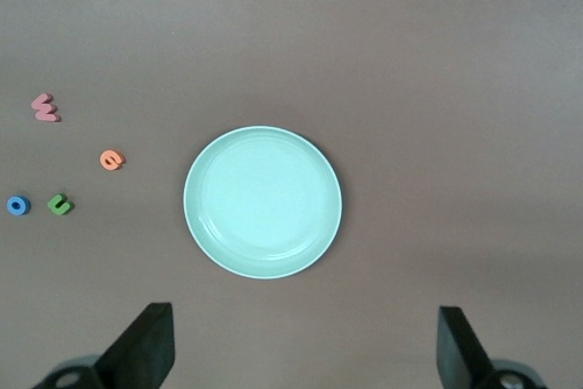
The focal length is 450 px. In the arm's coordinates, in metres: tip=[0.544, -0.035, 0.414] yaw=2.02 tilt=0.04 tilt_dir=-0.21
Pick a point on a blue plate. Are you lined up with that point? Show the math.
Blue plate: at (262, 193)
Going straight down, the gripper lands at: (334, 152)
Offset right in the image ~ -0.094 m
Offset up in the image ~ -0.052 m
Image right, in the arm's axes = (cos(yaw), sin(yaw)) = (cos(2.02), sin(2.02)) = (-0.434, 0.901)
Image up, in the arm's axes = (-sin(yaw), cos(yaw)) = (-0.901, -0.434)
Move = offset right * image right + offset up * image up = -0.094 * (-0.434, 0.901) + (-0.052) * (-0.901, -0.434) = (0.088, -0.062) m
New position = tip + move = (0.544, -0.035) + (0.088, -0.062) = (0.632, -0.097) m
Length of the move = sqrt(0.088**2 + (-0.062)**2) = 0.108 m
Lined up (within 0.02 m)? 0.108 >= 0.02, so no
